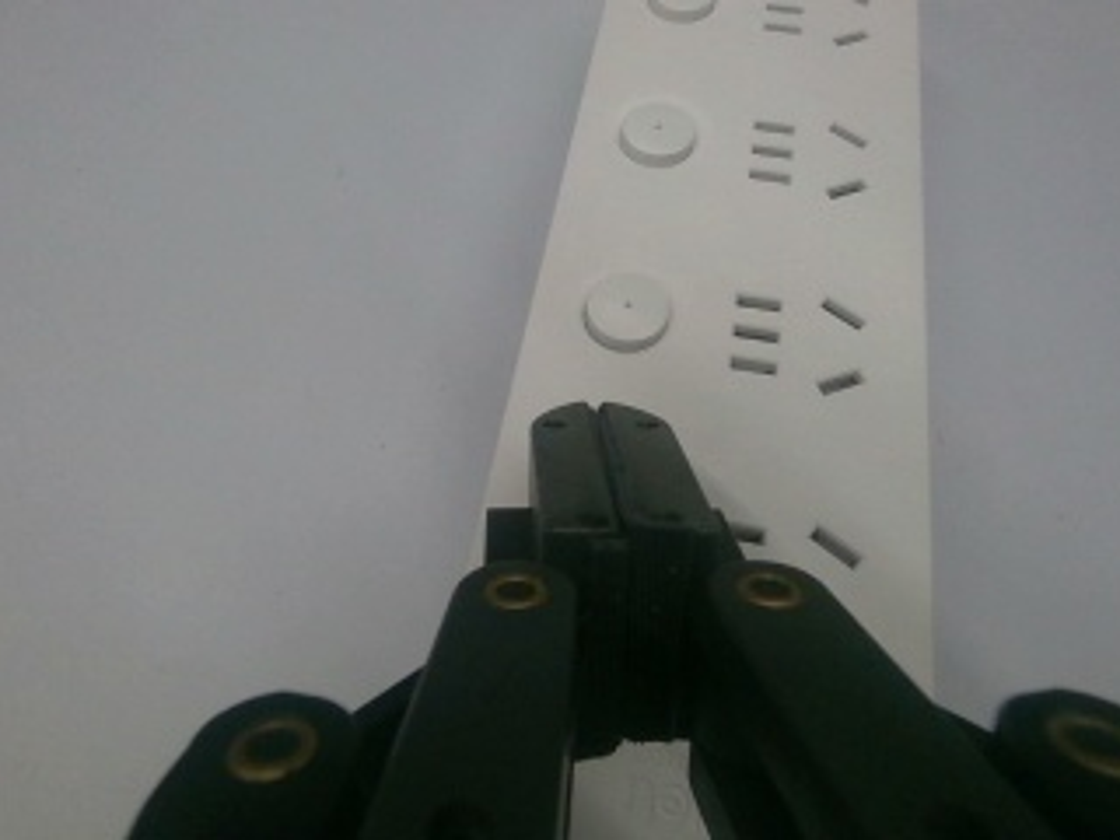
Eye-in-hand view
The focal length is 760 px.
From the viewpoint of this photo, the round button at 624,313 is 13 centimeters away.
